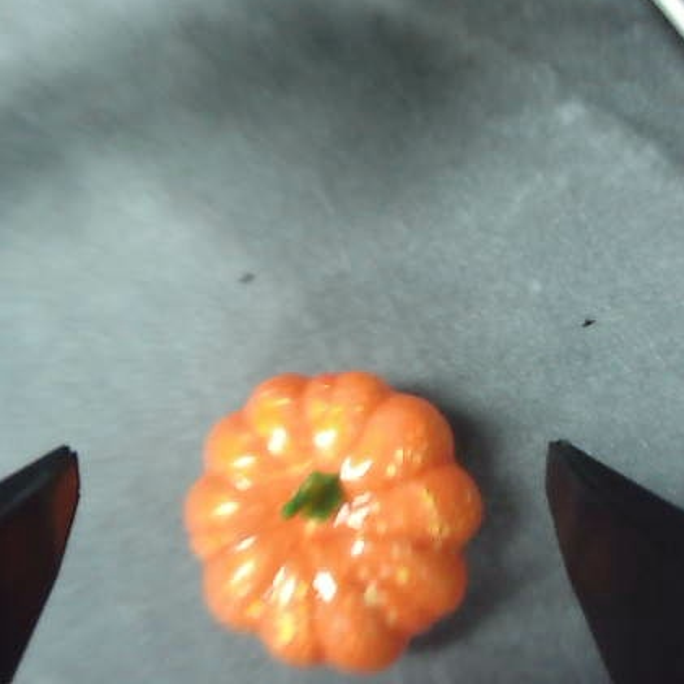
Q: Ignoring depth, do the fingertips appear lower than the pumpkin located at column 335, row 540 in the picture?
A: No.
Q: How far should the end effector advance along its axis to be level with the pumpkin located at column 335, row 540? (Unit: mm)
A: Still 53 millimetres.
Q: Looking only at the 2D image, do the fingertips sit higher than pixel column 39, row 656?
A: Yes.
